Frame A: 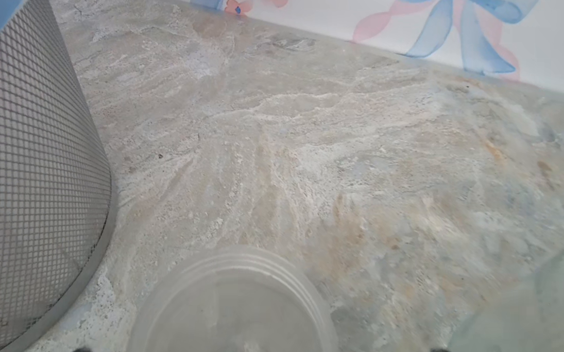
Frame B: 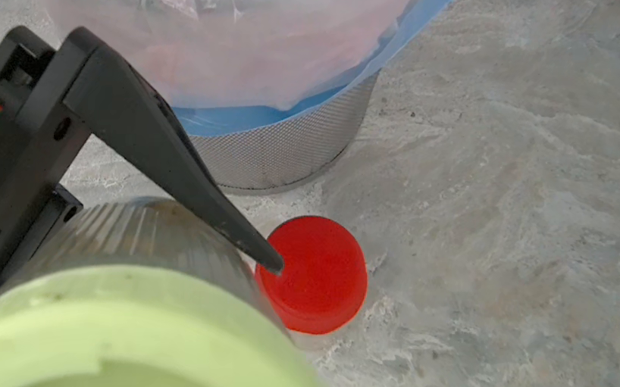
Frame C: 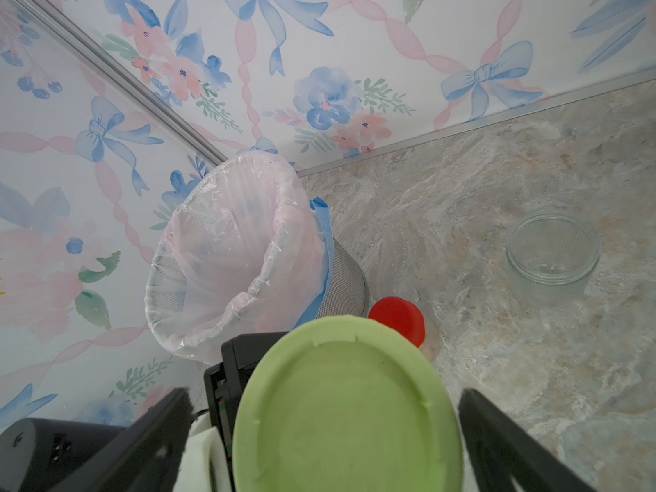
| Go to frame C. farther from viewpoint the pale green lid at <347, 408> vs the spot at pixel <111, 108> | spot at pixel <111, 108> |
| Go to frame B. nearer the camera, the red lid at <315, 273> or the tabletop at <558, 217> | red lid |
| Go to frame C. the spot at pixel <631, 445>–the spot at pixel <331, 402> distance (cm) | 41 |
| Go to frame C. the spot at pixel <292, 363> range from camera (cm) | 10 |
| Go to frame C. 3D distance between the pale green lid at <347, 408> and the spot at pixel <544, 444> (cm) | 38 |
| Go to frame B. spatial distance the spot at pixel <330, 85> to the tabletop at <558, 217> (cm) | 27 |
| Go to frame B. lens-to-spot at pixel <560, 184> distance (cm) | 51 |
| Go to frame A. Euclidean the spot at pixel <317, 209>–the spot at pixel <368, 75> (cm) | 18 |
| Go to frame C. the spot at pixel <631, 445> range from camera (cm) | 29 |
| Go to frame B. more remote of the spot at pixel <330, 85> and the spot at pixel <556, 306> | spot at pixel <556, 306> |
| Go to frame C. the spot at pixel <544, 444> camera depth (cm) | 33 |
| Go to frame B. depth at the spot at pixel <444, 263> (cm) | 48 |
